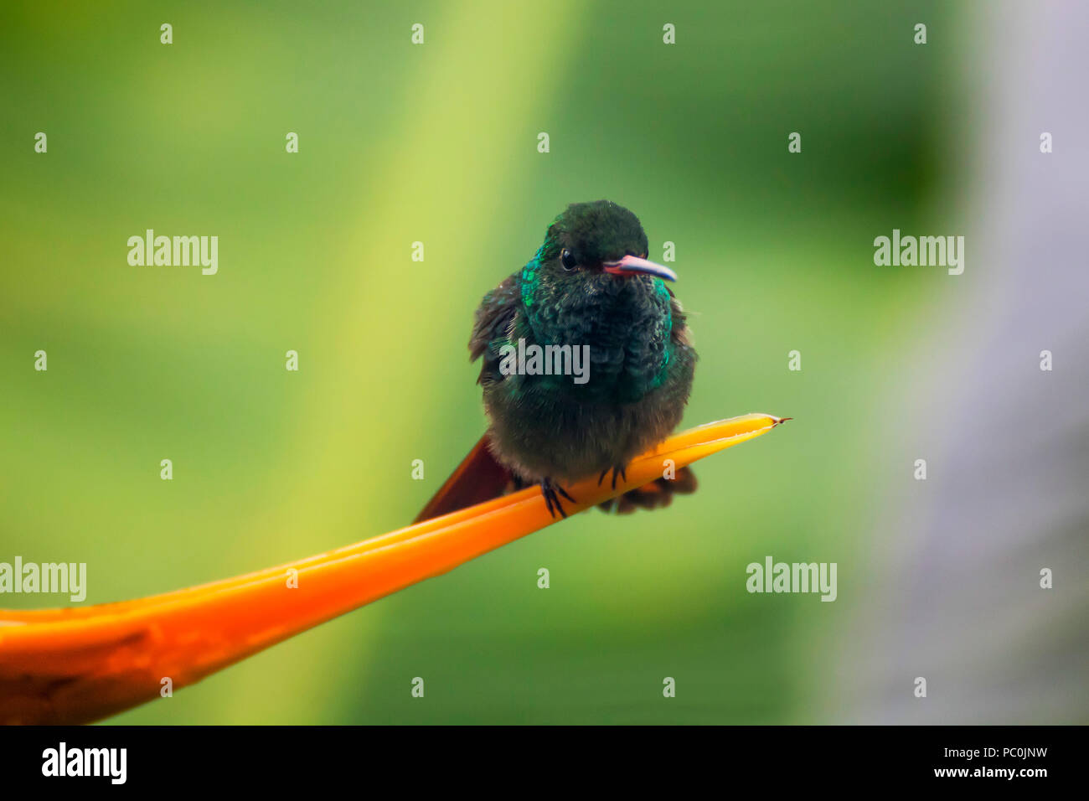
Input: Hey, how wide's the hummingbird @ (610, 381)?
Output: 1.6 inches.
